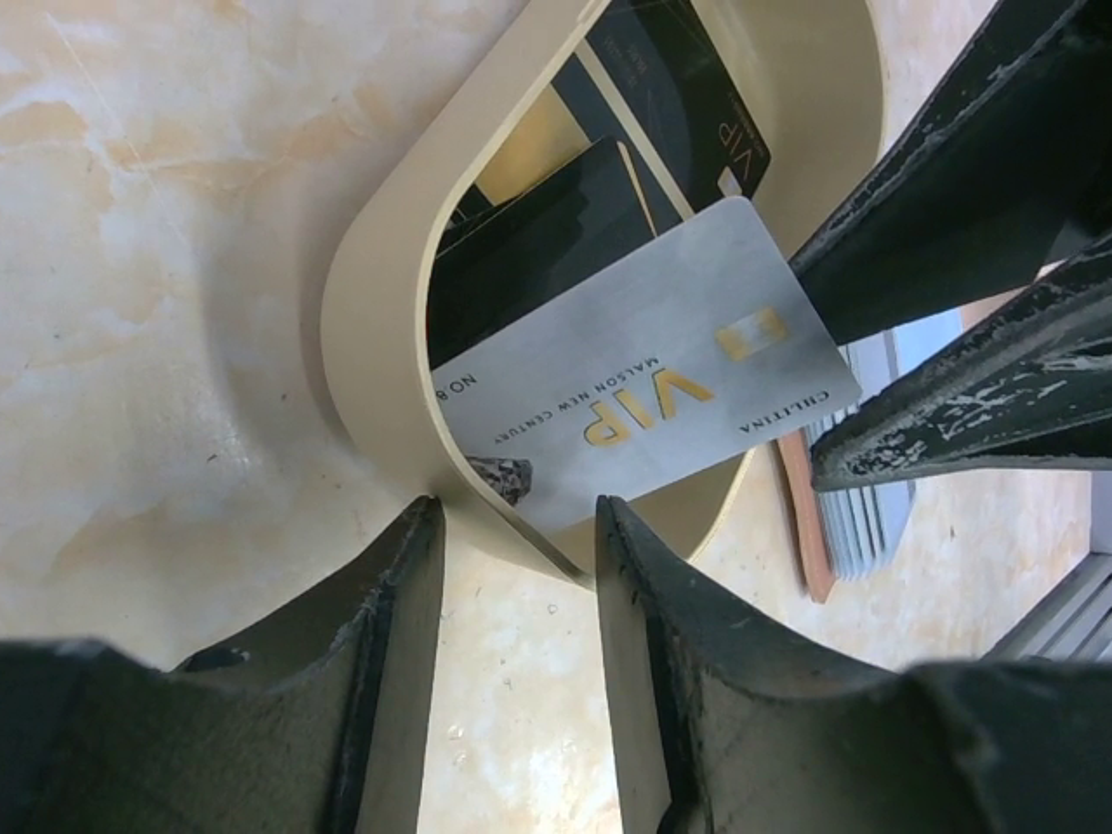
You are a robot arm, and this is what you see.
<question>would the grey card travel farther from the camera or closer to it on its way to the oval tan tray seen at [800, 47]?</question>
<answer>farther</answer>
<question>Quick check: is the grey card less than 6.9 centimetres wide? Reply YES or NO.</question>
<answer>YES</answer>
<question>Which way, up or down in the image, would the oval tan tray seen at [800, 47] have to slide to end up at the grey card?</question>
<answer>down</answer>
